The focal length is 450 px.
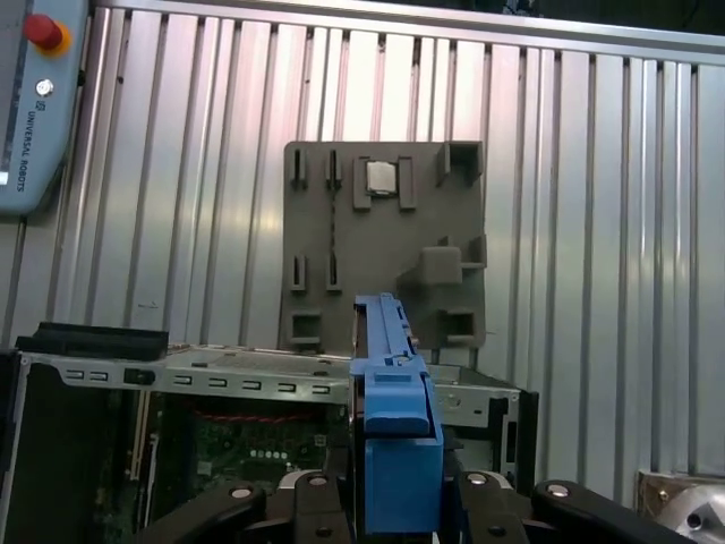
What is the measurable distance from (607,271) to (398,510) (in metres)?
0.449

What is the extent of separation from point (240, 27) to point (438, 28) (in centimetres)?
22.2

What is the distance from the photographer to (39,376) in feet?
0.984

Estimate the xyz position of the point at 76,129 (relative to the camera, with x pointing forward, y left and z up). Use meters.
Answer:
(0.474, 0.304, 0.159)

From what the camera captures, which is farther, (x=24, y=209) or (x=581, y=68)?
(x=581, y=68)

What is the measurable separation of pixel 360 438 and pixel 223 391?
18.5cm

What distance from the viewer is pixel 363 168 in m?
0.464

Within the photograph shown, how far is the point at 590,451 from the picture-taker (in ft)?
1.519

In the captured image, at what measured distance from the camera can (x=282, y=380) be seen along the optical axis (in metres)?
0.288

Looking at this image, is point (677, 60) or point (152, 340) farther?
point (677, 60)

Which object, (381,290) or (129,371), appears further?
(381,290)

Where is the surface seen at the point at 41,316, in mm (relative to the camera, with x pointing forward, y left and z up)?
(455, 328, -39)

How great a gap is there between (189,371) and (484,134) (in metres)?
0.388

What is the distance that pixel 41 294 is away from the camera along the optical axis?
45.8 centimetres

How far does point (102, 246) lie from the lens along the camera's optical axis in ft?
1.524

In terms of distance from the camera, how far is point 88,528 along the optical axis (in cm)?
41.8

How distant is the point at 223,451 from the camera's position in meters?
0.433

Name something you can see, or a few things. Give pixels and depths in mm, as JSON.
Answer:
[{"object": "grey fixture plate", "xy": [385, 238], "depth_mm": 466}, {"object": "teach pendant", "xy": [34, 102], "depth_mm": 435}]
